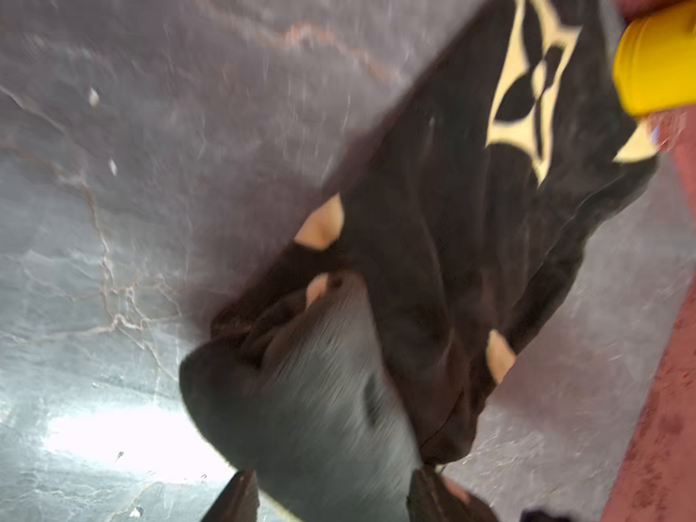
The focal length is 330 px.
The gap between the jaw tips and the star motif at column 527, row 133 is about 32.6 cm.
